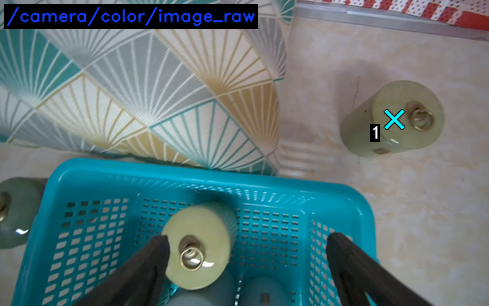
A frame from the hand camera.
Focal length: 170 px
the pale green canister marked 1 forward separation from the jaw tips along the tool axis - 5 inches
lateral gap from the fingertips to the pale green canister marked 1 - 7 inches right
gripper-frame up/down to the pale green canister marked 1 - 1 inch up
